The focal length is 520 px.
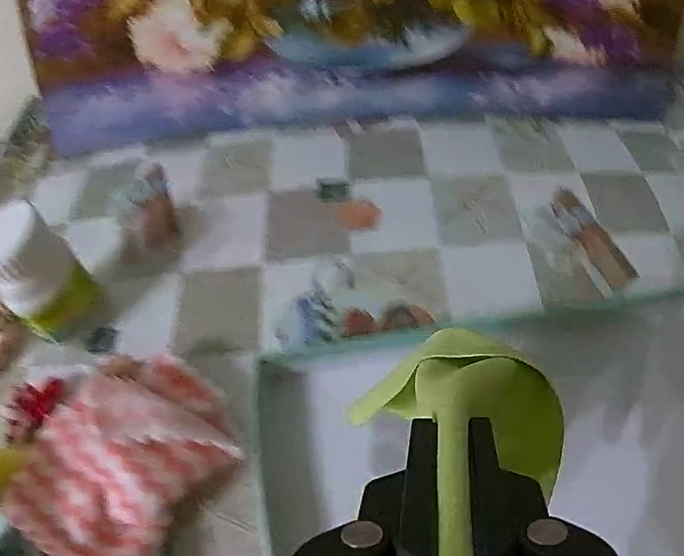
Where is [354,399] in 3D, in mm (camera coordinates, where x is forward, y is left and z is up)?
(288, -6, -69)

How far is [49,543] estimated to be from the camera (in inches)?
8.18

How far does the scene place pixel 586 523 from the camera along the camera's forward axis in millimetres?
232

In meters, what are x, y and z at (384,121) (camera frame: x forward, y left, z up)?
(0.428, -0.033, 0.135)

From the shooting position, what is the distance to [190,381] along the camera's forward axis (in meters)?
0.284

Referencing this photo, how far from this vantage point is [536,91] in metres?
0.404

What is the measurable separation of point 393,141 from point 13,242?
294 millimetres

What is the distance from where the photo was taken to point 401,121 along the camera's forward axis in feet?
1.394

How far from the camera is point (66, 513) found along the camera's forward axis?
0.739ft

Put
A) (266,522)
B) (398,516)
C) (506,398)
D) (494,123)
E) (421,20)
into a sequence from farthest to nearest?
(494,123), (421,20), (266,522), (506,398), (398,516)

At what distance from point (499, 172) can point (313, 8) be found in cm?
19.7

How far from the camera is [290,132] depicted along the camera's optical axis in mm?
428

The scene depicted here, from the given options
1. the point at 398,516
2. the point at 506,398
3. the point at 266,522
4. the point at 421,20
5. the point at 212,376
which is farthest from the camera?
the point at 421,20

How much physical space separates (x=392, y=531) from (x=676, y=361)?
0.287m

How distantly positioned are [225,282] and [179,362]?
0.076 meters

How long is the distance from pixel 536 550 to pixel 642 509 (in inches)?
9.07

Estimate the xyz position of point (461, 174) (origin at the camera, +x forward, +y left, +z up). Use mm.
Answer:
(382, -90, 80)

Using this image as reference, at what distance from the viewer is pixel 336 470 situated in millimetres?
266

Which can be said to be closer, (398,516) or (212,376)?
(398,516)

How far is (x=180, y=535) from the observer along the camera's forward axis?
255 millimetres

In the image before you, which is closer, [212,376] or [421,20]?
[212,376]

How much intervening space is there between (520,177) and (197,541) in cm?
33.6

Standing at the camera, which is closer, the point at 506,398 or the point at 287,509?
the point at 506,398
